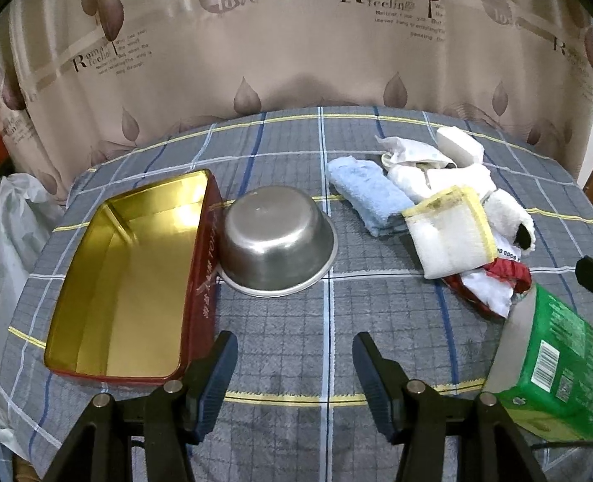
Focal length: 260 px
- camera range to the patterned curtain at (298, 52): 36.5 centimetres.
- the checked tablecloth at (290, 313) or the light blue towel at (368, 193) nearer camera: The checked tablecloth.
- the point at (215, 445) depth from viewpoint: 13.7 centimetres.
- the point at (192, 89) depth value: 40.4 centimetres.
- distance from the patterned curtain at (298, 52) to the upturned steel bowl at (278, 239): 36.6 centimetres.
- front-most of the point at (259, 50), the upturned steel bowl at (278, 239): The upturned steel bowl at (278, 239).
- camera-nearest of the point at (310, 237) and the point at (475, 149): The point at (310, 237).
